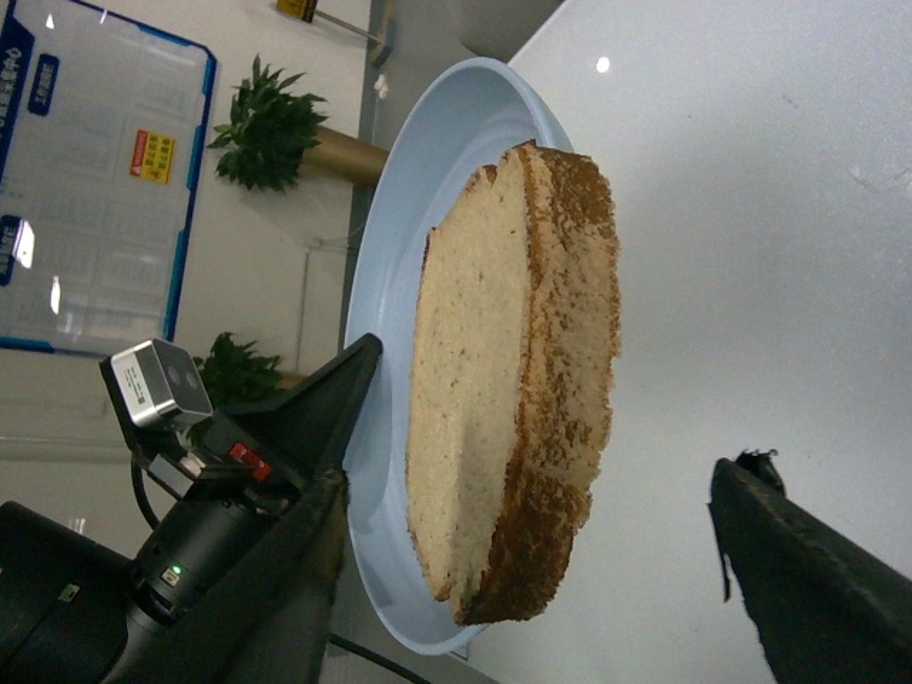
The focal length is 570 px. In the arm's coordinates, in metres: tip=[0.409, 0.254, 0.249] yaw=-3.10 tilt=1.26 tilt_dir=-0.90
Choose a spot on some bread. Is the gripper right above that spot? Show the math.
Bread: pixel (517, 319)
Where the gripper would land: (502, 475)
Offset right in the image ≈ 0.009 m
Offset up in the image ≈ 0.027 m
Image right, in the arm's axes = (cos(yaw), sin(yaw)) = (cos(-3.10), sin(-3.10)) = (-0.999, -0.042)
Image up, in the arm's axes = (-sin(yaw), cos(yaw)) = (0.042, -0.999)
Move = offset right × image right + offset up × image up = 0.009 × (-0.999, -0.042) + 0.027 × (0.042, -0.999) = (-0.008, -0.027) m
Target = tip + move = (0.409, 0.254) + (-0.008, -0.027) = (0.401, 0.227) m
Distance to move = √((-0.008)² + (-0.027)²) = 0.028 m
Lined up (within 0.02 m)? 0.028 ≥ 0.02, so no
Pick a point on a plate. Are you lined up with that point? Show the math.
Plate: pixel (479, 110)
Where the gripper would land: (502, 475)
Offset right in the image ≈ -0.053 m
Offset up in the image ≈ 0.137 m
Image right, in the arm's axes = (cos(yaw), sin(yaw)) = (cos(-3.10), sin(-3.10)) = (-0.999, -0.042)
Image up, in the arm's axes = (-sin(yaw), cos(yaw)) = (0.042, -0.999)
Move = offset right × image right + offset up × image up = -0.053 × (-0.999, -0.042) + 0.137 × (0.042, -0.999) = (0.059, -0.135) m
Target = tip + move = (0.409, 0.254) + (0.059, -0.135) = (0.468, 0.119) m
Distance to move = √(0.059² + (-0.135)²) = 0.147 m
Lined up (within 0.02 m)? 0.147 ≥ 0.02, so no
